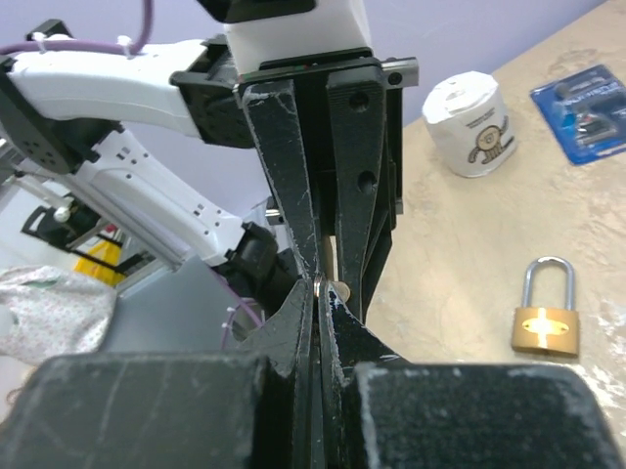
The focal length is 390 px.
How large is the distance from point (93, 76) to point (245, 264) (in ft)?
0.893

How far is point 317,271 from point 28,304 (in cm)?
84.3

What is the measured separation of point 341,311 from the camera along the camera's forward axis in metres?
0.107

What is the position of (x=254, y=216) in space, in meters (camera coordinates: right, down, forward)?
(-0.141, -0.052, 0.827)

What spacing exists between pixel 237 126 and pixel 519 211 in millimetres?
392

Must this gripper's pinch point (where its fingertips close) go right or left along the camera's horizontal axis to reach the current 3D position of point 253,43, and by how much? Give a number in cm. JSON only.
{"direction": "left", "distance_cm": 2.6}

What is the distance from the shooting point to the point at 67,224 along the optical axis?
1456mm

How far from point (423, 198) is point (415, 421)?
599 millimetres

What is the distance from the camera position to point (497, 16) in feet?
2.246

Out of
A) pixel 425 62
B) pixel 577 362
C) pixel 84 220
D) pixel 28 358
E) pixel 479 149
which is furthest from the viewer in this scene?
pixel 84 220

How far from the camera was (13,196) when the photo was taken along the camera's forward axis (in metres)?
2.721

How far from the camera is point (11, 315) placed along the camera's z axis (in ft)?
2.451

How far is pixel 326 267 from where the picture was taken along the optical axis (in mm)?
170

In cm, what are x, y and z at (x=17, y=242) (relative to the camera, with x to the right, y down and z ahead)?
(-211.7, 1.6, 265.0)

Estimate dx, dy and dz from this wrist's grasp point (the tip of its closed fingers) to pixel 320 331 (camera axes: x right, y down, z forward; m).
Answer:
(0.001, 0.004, -0.056)

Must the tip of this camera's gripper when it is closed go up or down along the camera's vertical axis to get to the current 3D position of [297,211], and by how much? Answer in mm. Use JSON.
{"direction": "up", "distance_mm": 30}

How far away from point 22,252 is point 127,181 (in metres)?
2.924

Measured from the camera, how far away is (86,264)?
270.6cm

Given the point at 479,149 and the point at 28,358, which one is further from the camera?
the point at 28,358

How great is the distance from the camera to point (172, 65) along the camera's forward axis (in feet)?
0.926

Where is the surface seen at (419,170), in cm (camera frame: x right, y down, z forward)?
(16.7, -11.9, 65.3)

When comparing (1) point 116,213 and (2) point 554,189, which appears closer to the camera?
(2) point 554,189

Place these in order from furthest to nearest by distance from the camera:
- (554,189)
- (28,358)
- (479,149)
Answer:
1. (28,358)
2. (479,149)
3. (554,189)

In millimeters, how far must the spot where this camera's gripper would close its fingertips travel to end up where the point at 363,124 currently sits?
67

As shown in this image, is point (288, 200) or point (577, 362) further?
point (577, 362)

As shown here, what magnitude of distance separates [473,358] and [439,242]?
0.173 meters

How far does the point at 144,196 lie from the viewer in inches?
17.34
